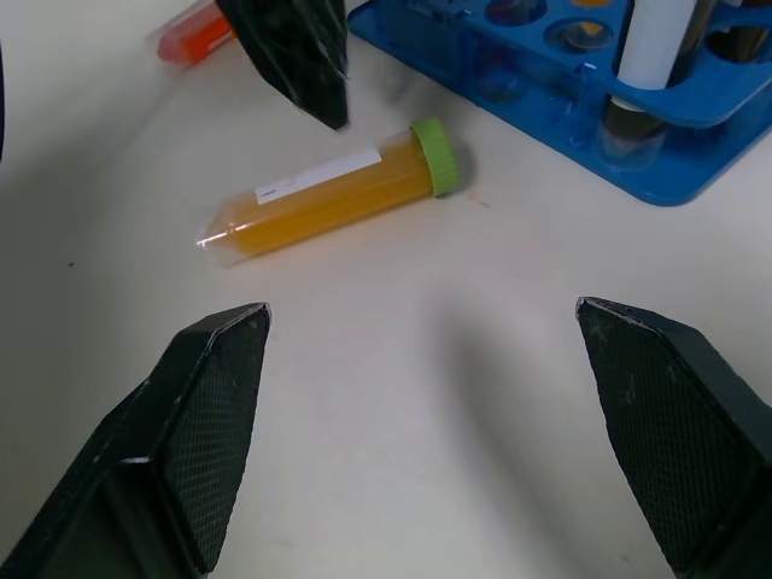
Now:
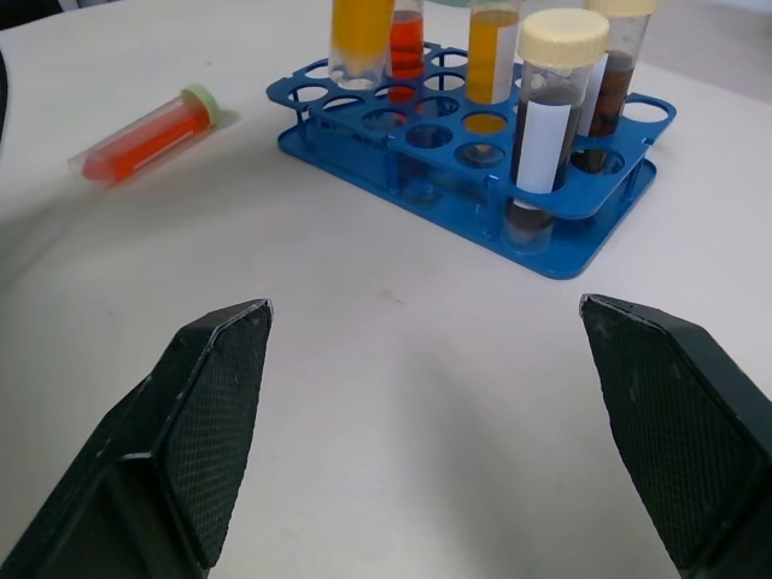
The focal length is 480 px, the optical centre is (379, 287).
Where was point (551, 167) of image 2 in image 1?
[669, 53]
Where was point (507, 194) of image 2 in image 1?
[605, 90]
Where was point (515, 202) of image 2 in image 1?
[614, 100]
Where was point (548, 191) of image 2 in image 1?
[660, 87]
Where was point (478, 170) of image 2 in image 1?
[574, 57]
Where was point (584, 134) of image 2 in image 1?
[734, 4]
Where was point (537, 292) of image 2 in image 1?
[627, 219]
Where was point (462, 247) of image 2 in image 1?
[543, 157]
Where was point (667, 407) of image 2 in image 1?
on the gripper
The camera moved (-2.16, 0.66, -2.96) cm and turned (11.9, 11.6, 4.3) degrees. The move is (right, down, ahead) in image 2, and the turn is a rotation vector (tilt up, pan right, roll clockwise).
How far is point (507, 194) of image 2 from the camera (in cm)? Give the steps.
Same point in image 1: (605, 90)
Lens distortion: small
Without the rotation = (605, 90) rotated by (-11.9, -11.6, -4.3) degrees = (476, 197)
Shift in x = 476 - 507 = -31 px
Pixels from centre = 476 - 379 = 97 px
Depth = (focal length * move right - pixels from centre * move ahead) / shift = (480 * (-2.16) - 97 * (-2.96)) / (-31) = (-1036.8 - (-287.12)) / (-31) = -749.68 / (-31) = 24.2 cm
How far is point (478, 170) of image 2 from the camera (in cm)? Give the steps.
Same point in image 1: (574, 57)
Lens distortion: small
Without the rotation = (574, 57) rotated by (-11.9, -11.6, -4.3) degrees = (446, 170)
Shift in x = 446 - 478 = -32 px
Pixels from centre = 446 - 379 = 67 px
Depth = (focal length * move right - pixels from centre * move ahead) / shift = (480 * (-2.16) - 67 * (-2.96)) / (-32) = (-1036.8 - (-198.32)) / (-32) = -838.48 / (-32) = 26.2 cm
